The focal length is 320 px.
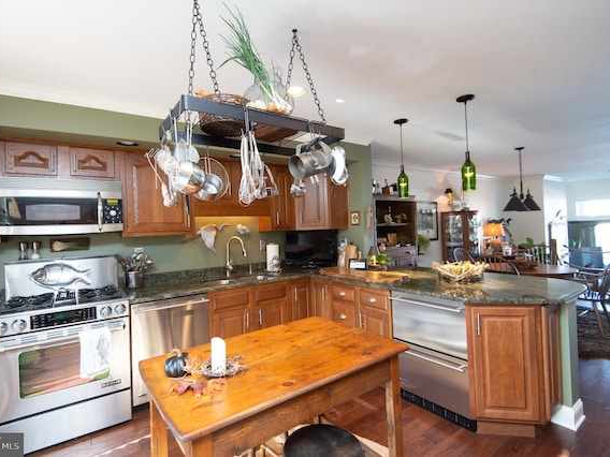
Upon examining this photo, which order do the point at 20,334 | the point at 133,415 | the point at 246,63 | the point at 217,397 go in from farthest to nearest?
the point at 133,415 → the point at 20,334 → the point at 246,63 → the point at 217,397

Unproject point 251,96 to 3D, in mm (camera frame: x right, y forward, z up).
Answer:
(-258, 1517, 638)

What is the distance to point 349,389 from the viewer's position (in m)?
1.35

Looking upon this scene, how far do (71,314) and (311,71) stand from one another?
93.9 inches

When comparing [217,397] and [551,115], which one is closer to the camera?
[217,397]

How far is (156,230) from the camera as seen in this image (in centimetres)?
293

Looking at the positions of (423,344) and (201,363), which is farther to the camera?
(423,344)

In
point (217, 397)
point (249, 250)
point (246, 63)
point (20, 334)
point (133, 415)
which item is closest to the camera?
point (217, 397)

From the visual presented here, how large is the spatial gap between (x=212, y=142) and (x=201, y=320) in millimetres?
1799

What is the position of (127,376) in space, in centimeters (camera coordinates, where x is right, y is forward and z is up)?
(-138, 241, -114)

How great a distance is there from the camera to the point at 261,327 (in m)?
3.15

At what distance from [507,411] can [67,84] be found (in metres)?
3.68

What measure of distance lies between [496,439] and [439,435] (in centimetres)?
35

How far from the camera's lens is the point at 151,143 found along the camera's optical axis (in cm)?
268

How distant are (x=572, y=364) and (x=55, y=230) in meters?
3.95

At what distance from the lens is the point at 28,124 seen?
7.04 feet

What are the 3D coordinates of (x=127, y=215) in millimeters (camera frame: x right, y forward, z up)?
(-1592, 2776, 120)

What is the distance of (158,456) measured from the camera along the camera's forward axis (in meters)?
1.24

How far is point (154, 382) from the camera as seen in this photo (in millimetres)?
1210

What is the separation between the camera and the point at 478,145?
4419 millimetres

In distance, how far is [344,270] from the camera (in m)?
3.44

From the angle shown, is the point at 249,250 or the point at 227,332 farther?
the point at 249,250

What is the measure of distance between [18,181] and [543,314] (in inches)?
150
